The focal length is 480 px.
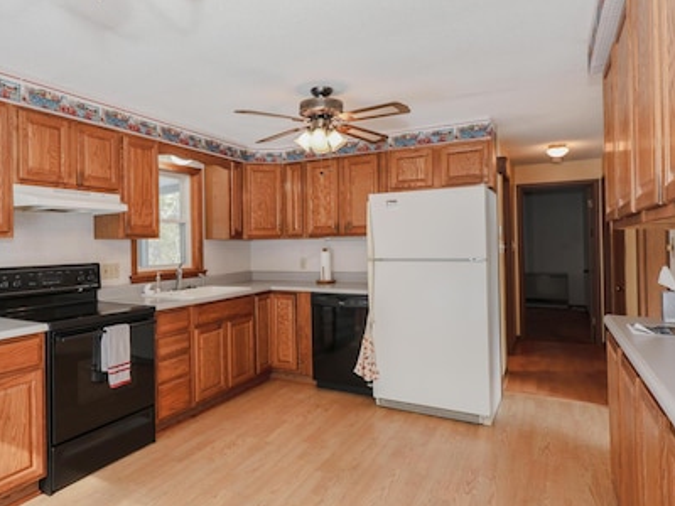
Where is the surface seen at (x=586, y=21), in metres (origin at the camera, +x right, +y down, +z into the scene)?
(1.05, -1.00, 2.22)

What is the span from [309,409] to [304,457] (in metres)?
0.79

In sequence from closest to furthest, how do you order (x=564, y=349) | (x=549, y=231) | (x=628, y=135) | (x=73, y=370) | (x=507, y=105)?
(x=628, y=135)
(x=73, y=370)
(x=507, y=105)
(x=564, y=349)
(x=549, y=231)

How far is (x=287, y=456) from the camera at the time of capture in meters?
2.87

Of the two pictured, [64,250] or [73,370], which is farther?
[64,250]

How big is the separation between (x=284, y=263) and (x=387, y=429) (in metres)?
2.09

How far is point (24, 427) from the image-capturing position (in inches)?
85.8

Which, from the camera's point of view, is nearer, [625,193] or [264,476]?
[625,193]

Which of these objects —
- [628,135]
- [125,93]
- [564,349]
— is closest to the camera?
[628,135]

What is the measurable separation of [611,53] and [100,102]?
279 cm

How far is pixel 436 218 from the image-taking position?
3497mm

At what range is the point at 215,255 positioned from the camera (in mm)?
4455

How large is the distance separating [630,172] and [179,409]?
2.85 meters

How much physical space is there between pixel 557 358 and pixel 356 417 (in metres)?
2.78

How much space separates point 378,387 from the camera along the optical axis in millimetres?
3727

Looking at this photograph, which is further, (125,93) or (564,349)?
(564,349)

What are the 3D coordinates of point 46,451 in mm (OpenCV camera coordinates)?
(-1477, 1007, 2287)

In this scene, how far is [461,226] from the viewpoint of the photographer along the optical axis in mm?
3429

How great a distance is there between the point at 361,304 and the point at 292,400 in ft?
3.04

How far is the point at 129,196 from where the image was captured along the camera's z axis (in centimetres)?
314

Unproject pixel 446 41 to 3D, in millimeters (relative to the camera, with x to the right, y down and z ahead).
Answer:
(501, -1011, 2362)

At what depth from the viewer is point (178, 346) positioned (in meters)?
3.24

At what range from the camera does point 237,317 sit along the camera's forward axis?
3.84 m
